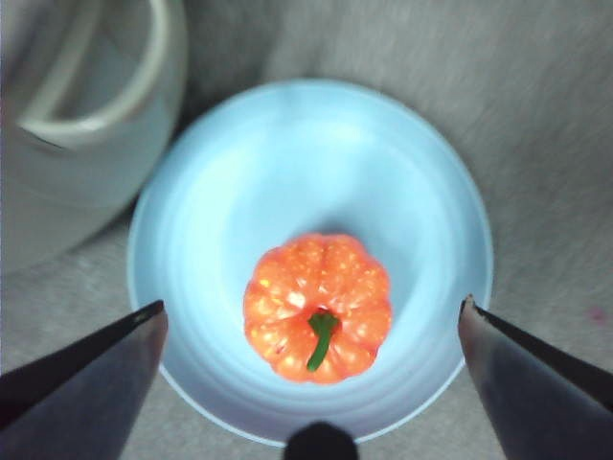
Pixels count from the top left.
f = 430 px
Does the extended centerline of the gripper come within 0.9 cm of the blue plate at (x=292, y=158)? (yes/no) no
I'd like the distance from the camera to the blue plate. approx. 26.7 cm
